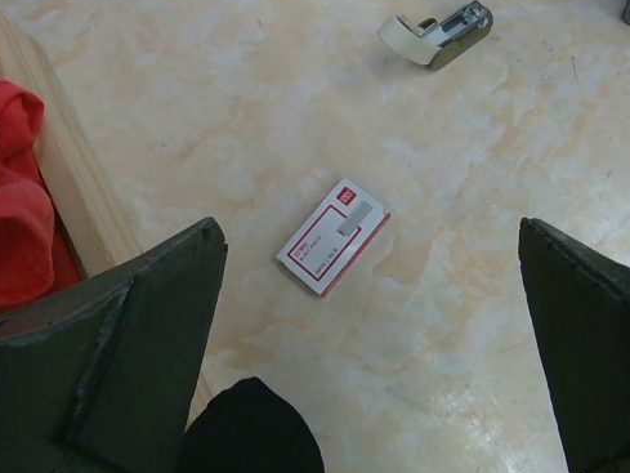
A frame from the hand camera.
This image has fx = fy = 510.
To pick up the red-and-white box, how wide is it across in metres? -> 0.04 m
What is the length of the red-and-white box at its widest or tallest, whichever is longer in metres? -> 0.07 m
